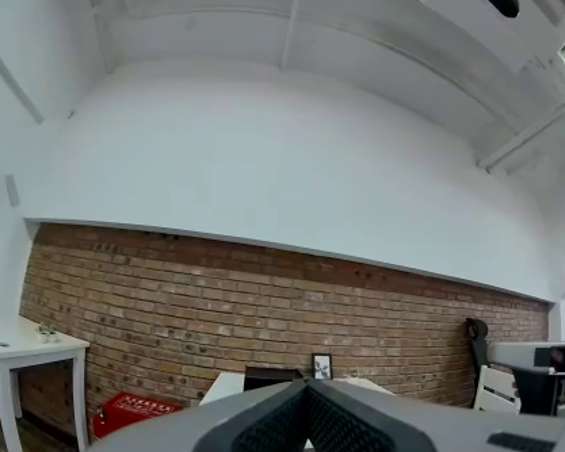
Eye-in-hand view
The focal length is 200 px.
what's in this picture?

it's a wide-angle view of a room with a tall white wall above a brick wall, with some tables and furniture along the bottom.

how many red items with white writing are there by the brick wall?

just one

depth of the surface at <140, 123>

The surface at <140, 123> sits about 1272 millimetres away.

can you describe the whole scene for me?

the camera looks across a grey surface toward a brick wall with a big white wall above it and a white ceiling overhead. there's a white table on the left with a red item with white writing near it, and a small framed picture near the middle. on the right there's a black chair-like shape and some white furniture, and dark gripper parts poke in at the bottom.

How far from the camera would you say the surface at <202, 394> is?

773 millimetres or so.

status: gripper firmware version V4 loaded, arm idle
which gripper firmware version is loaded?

the gripper firmware version is V4.

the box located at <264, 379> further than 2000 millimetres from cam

No.

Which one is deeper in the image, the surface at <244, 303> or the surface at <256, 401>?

I think the surface at <244, 303>.

